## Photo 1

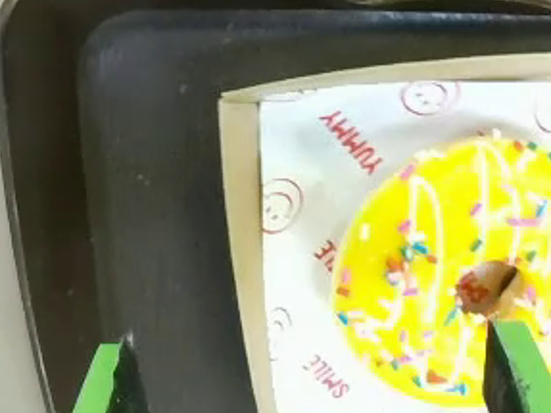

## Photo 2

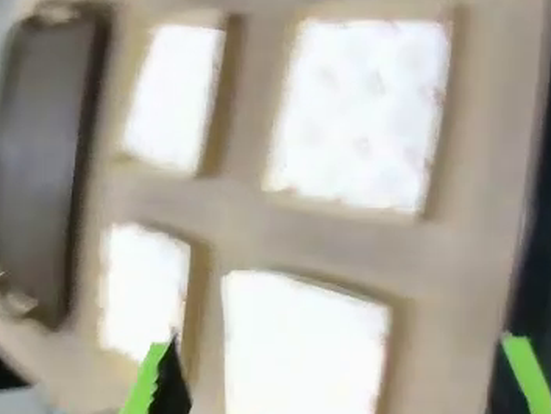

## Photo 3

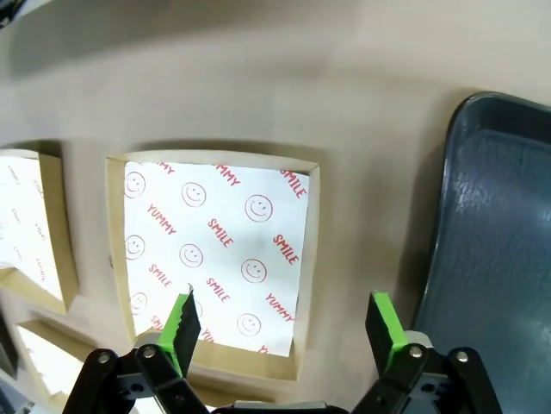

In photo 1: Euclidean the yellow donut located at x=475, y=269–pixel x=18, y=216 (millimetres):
141
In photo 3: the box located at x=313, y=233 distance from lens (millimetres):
192
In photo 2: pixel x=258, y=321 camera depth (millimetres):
416
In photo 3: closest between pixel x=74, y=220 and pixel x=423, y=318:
pixel x=423, y=318
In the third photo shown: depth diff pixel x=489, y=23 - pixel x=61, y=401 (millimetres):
-163
